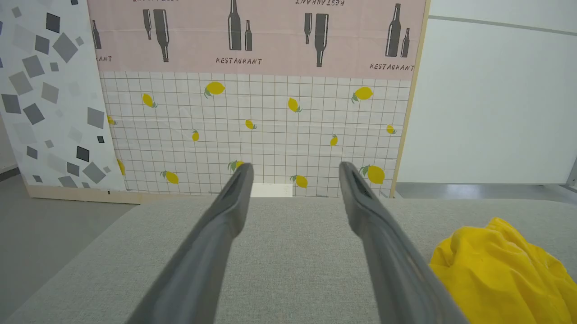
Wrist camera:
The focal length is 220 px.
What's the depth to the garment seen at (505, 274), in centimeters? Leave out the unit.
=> 19.3
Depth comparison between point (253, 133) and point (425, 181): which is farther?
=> point (425, 181)
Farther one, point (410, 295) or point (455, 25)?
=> point (455, 25)
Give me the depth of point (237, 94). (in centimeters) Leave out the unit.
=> 88.1
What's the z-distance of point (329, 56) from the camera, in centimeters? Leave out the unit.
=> 83.3
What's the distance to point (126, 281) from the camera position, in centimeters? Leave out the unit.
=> 27.8
